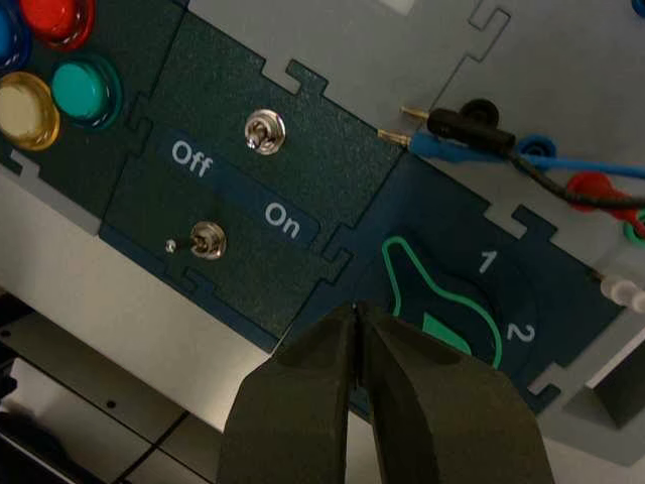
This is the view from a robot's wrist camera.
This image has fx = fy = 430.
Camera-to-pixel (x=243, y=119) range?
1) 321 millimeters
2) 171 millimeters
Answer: 2
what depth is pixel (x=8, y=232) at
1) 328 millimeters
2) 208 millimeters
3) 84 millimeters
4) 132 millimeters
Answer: 1
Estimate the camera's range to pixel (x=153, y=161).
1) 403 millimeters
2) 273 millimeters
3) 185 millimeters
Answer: 3
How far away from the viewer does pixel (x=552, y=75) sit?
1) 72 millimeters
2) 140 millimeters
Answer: 2
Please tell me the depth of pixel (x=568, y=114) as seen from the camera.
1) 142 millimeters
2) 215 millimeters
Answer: 1
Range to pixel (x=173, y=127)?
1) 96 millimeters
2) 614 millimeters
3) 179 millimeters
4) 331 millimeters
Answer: 3
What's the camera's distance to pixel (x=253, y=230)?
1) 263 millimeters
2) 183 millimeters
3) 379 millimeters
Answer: 2
